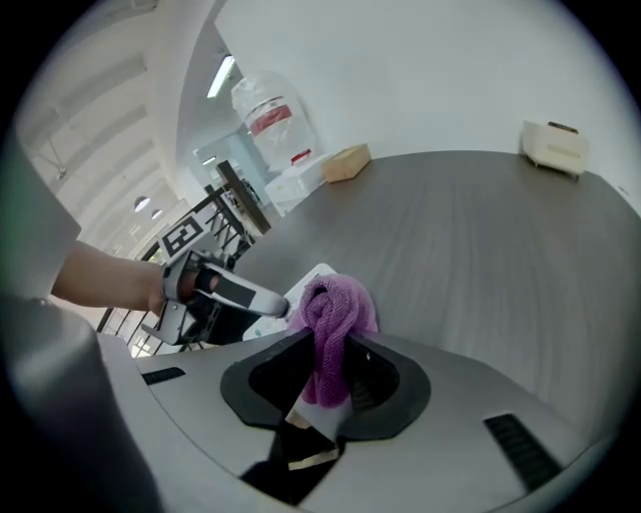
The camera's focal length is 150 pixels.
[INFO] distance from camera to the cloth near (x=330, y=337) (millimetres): 93
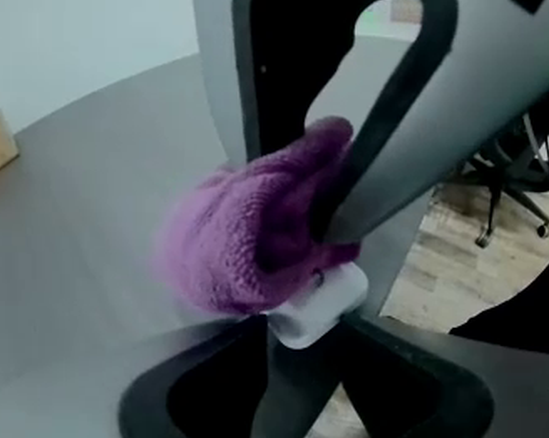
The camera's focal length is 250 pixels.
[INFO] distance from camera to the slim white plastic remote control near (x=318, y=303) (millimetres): 90
